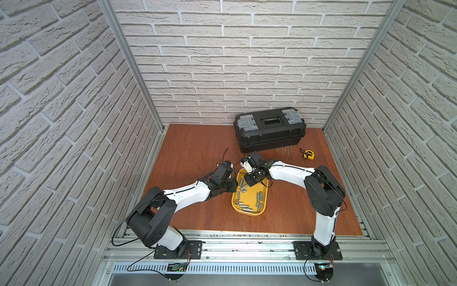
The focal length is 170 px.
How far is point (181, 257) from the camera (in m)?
0.735
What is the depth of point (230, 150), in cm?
110.8
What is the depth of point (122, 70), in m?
0.844
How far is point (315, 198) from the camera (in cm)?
51.5
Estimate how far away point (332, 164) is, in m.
1.049
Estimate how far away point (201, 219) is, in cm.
84.2
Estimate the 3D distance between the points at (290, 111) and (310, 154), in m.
0.291
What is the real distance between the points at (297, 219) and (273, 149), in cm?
44.1
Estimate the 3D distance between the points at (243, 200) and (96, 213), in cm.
63.8
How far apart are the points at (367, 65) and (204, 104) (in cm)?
92.3
